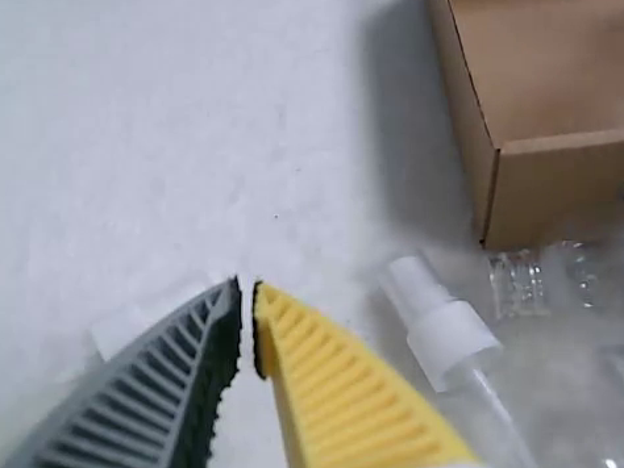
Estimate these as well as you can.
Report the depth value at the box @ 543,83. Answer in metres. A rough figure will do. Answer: The camera is separated from the box @ 543,83 by 0.23 metres.
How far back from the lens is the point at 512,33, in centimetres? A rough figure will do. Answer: In camera coordinates, the point at 512,33 has a depth of 24 centimetres.
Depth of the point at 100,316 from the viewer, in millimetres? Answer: The camera is separated from the point at 100,316 by 205 millimetres.
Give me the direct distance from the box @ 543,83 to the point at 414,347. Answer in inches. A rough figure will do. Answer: Measured point to point, the box @ 543,83 and the point at 414,347 are 5 inches apart.
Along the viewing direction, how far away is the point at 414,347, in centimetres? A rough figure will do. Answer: Seen from the camera, the point at 414,347 lies at a depth of 17 centimetres.
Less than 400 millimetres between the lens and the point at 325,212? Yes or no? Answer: Yes.
